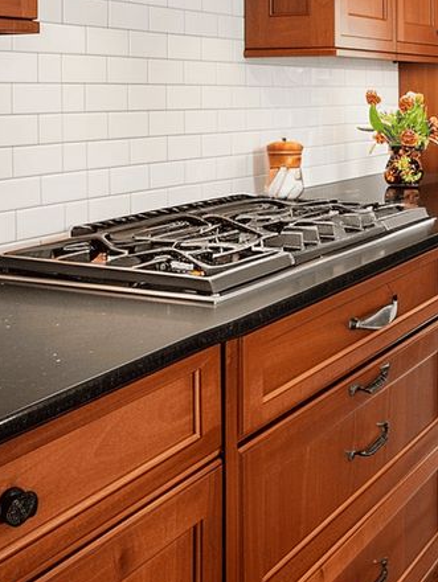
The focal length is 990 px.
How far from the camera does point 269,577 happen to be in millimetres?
1684

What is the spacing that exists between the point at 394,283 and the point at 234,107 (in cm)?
92

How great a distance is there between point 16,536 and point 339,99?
8.35 ft

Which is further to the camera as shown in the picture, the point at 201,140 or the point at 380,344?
the point at 201,140

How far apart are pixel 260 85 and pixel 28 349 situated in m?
1.72

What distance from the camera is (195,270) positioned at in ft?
5.55

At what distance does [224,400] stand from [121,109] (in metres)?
1.01

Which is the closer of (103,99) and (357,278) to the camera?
(357,278)

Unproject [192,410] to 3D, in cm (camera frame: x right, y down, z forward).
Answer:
(-4, 17, 145)

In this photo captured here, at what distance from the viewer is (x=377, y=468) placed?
2092 mm

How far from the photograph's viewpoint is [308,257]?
6.26ft

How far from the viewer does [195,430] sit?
1.46 m

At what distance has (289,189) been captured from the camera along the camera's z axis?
2.77 metres

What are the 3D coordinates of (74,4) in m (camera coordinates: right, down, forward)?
(-0.32, -0.62, 2.12)

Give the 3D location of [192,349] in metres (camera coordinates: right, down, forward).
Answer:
(-0.04, 0.08, 1.42)

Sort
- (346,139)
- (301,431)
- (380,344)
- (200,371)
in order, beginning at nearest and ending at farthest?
(200,371) → (301,431) → (380,344) → (346,139)

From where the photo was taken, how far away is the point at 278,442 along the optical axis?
5.47ft

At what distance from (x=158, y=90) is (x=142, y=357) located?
1269 millimetres

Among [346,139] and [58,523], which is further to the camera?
[346,139]

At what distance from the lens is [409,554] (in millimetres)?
2321

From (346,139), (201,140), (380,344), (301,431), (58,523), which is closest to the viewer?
(58,523)

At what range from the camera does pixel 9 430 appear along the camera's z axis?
110cm

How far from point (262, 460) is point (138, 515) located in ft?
1.10
